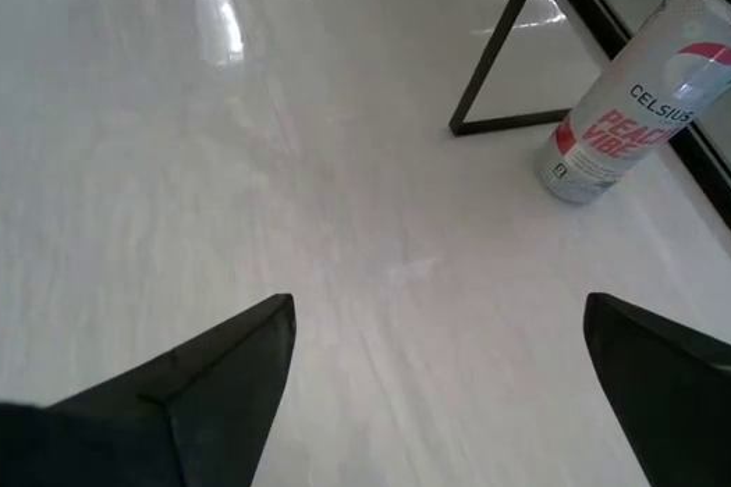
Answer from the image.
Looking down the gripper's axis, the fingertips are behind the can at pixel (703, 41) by 5.3 inches.
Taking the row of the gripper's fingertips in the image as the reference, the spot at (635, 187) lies above it.
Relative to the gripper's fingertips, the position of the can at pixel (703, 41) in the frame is higher.
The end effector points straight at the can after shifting 5.2 inches to the right and 2.8 inches up.
